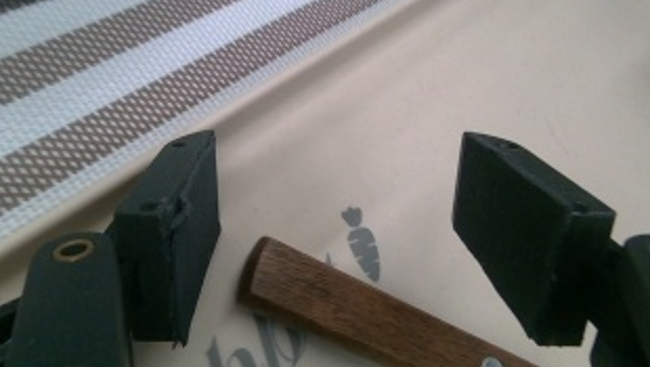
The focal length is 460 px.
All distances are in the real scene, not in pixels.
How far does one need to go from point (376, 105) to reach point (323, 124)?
0.070 feet

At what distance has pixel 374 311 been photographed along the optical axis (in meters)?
0.111

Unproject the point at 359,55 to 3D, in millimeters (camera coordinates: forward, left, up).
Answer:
(146, -11, 41)

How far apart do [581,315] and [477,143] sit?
0.035 meters

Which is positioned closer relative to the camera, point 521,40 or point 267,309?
point 267,309

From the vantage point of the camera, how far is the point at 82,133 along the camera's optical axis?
4.14 inches

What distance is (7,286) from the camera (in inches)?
3.12

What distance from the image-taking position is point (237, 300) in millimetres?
105

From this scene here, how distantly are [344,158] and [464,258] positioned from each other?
0.047 m

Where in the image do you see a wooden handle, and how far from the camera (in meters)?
[393, 328], 0.111 meters

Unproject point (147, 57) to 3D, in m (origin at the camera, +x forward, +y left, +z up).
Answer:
(0.119, 0.048, 0.034)

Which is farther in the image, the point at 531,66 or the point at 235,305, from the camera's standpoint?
the point at 531,66

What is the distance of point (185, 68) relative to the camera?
4.85 inches

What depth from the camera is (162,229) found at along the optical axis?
0.063 meters

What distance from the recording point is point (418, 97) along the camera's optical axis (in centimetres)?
15.4

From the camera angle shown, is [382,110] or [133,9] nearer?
[133,9]

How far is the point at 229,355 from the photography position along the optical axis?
0.331 ft

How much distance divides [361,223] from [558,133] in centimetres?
10.0
